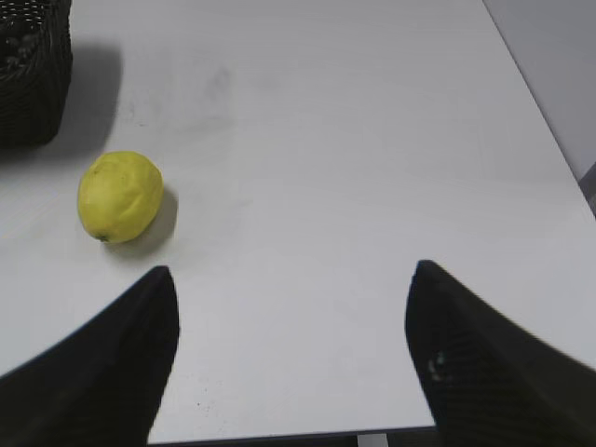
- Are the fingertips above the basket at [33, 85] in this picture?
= no
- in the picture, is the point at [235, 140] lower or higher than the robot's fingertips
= higher
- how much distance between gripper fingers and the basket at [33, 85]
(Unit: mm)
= 368
